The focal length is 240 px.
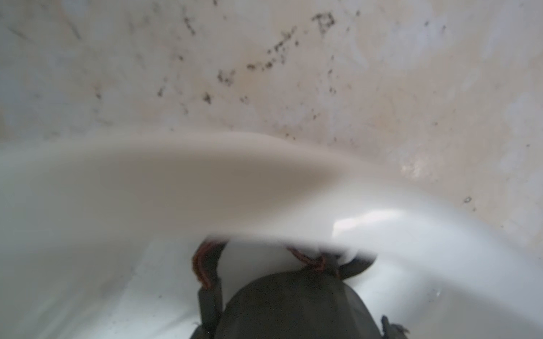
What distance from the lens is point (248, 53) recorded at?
0.219 feet

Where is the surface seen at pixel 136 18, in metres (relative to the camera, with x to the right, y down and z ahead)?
(-0.031, -0.033, 0.063)

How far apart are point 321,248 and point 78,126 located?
80mm

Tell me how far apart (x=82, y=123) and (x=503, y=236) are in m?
0.154

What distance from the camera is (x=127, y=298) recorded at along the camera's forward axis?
0.291 ft

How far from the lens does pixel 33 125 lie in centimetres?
6.9

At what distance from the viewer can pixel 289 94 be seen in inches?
2.77

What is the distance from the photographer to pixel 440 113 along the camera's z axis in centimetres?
7.5

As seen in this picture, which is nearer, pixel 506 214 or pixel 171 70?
pixel 171 70

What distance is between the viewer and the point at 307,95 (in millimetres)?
71

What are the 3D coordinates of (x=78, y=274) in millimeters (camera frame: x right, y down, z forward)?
(-65, 33, 84)

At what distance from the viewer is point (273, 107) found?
0.234 ft

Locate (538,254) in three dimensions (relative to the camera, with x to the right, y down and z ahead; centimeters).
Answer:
(12.1, 3.6, 9.7)

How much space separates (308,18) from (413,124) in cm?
4.3

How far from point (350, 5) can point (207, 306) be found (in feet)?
0.321

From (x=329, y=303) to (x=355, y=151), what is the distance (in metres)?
0.047

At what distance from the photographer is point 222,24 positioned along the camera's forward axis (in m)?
0.065

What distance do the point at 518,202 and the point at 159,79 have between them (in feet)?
0.431

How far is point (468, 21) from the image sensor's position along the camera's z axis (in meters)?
0.067

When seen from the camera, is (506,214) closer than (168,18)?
No
